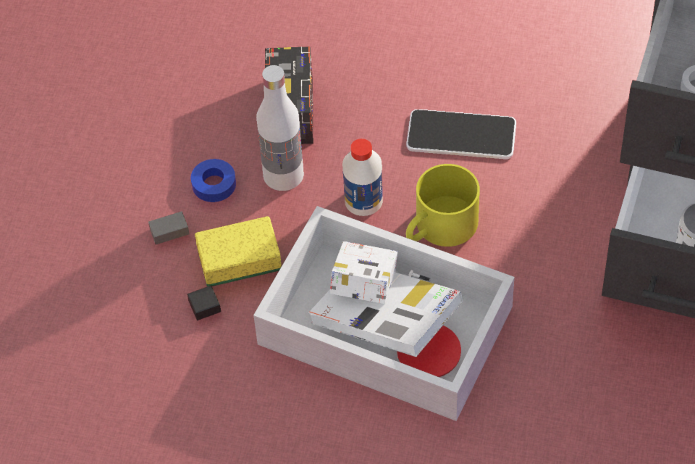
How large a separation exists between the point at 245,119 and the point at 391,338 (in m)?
0.499

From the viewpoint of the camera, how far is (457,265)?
2.570 m

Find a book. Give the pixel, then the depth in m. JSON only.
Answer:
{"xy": [392, 319], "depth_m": 2.528}

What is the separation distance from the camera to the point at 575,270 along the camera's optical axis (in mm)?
2645

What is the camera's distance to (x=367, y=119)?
281.6cm

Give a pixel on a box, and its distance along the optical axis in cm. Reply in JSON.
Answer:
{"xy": [363, 272], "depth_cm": 254.6}

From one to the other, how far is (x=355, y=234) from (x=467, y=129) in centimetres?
28.3

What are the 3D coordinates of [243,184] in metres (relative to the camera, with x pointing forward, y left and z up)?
(2.753, 0.153, 0.070)

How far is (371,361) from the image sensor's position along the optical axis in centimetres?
248.7

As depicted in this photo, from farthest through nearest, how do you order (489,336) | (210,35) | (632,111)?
(210,35)
(489,336)
(632,111)

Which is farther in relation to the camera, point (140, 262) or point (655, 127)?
point (140, 262)

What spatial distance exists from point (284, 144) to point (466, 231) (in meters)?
0.288

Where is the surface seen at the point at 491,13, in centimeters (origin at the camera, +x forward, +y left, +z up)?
(293.1, -22.6, 34.3)

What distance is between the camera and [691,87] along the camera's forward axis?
2.387 m

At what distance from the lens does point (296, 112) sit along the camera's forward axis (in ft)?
8.668

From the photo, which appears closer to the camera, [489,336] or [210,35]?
[489,336]

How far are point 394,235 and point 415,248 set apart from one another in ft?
0.120

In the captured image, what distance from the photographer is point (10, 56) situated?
114.64 inches

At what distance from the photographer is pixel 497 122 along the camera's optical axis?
2794 millimetres
